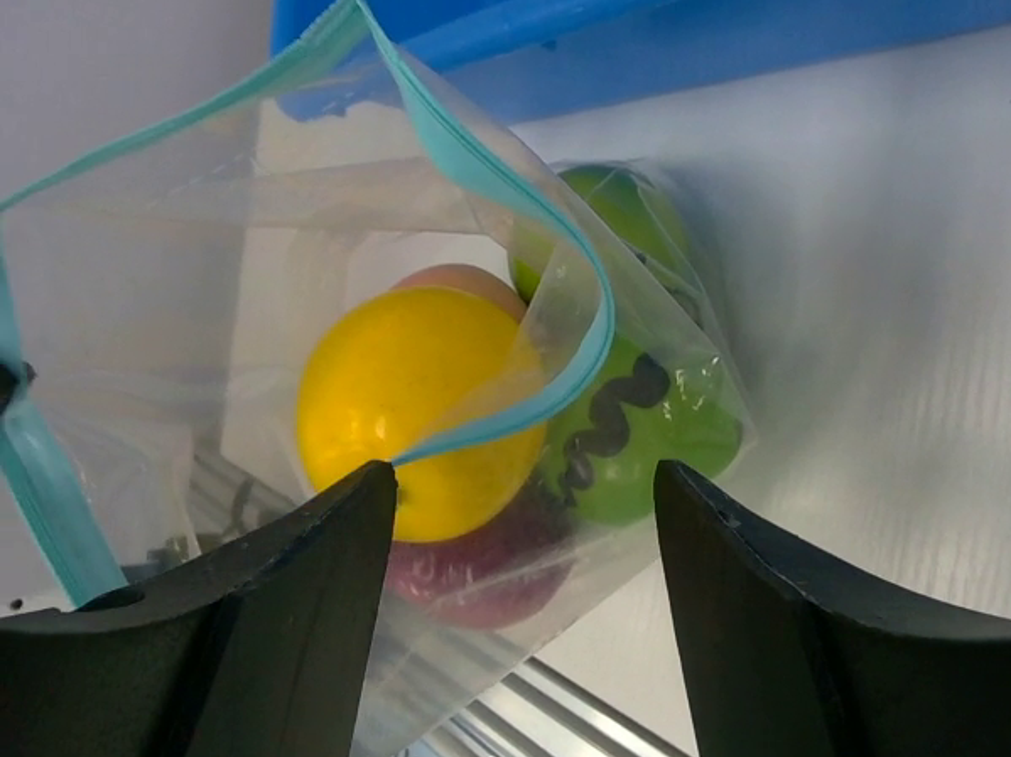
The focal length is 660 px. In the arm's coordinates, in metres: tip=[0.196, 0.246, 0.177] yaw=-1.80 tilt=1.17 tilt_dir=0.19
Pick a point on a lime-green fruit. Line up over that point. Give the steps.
Lime-green fruit: pixel (635, 209)
Where the gripper would land: (809, 470)
Error right in the picture: about -0.041 m
Error up in the picture: about 0.103 m
Picture right, in the arm's axes = (cos(yaw), sin(yaw)) = (cos(-1.80), sin(-1.80)) = (-0.227, -0.974)
Picture up, in the arm's axes = (-sin(yaw), cos(yaw)) = (0.974, -0.227)
Move = error right * picture right + error up * picture up = -0.041 * (-0.227, -0.974) + 0.103 * (0.974, -0.227) = (0.110, 0.017) m
Goal = tip + move = (0.196, 0.246) + (0.110, 0.017) = (0.306, 0.263) m
Distance to move = sqrt(0.110^2 + 0.017^2) = 0.111 m
Lined up already (within 0.02 m)? 0.111 >= 0.02, so no
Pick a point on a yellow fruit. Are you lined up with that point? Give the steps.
Yellow fruit: pixel (392, 370)
Where the gripper would land: (809, 470)
Error right in the picture: about -0.049 m
Error up in the picture: about 0.028 m
Picture right, in the arm's axes = (cos(yaw), sin(yaw)) = (cos(-1.80), sin(-1.80)) = (-0.227, -0.974)
Picture up, in the arm's axes = (-sin(yaw), cos(yaw)) = (0.974, -0.227)
Move = error right * picture right + error up * picture up = -0.049 * (-0.227, -0.974) + 0.028 * (0.974, -0.227) = (0.038, 0.041) m
Goal = tip + move = (0.196, 0.246) + (0.038, 0.041) = (0.234, 0.287) m
Distance to move = sqrt(0.038^2 + 0.041^2) = 0.056 m
Lined up (within 0.02 m)? 0.056 >= 0.02, so no
